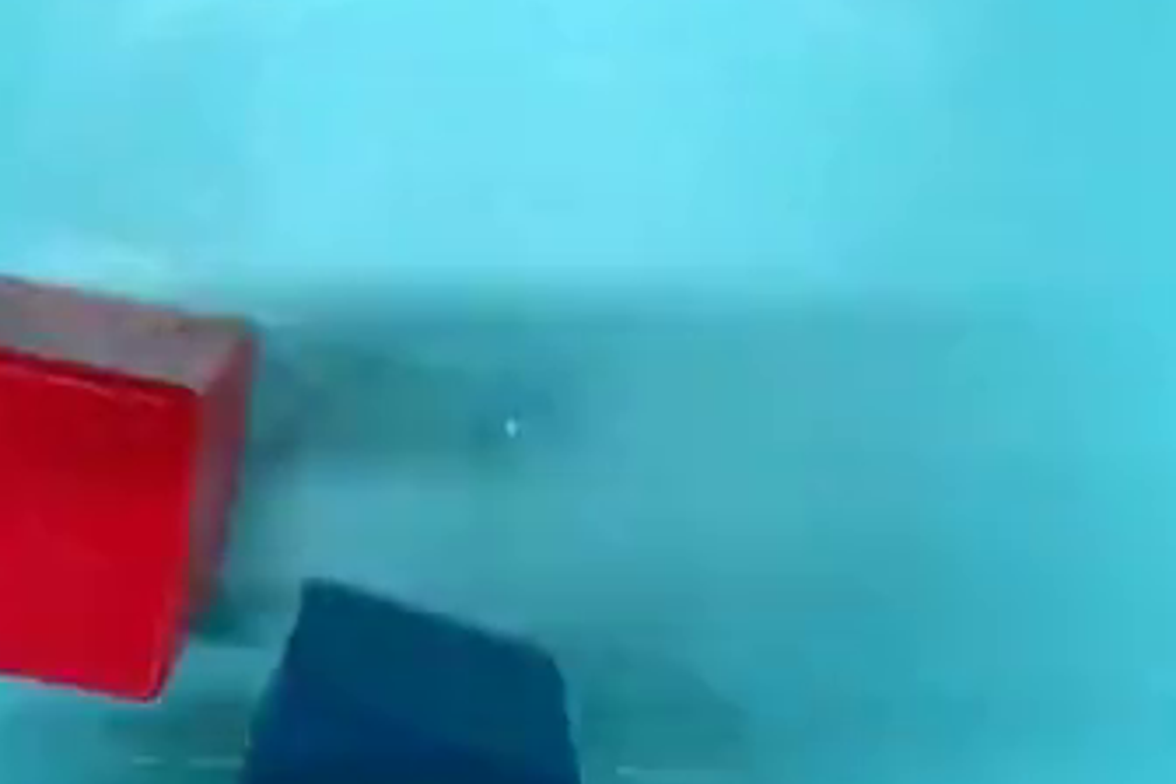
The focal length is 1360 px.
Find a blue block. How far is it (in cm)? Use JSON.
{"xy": [411, 768], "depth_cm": 20.6}
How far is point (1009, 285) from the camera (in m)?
0.236
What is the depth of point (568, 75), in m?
0.224
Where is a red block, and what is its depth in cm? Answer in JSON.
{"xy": [43, 428], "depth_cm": 18.9}
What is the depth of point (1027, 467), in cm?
24.5
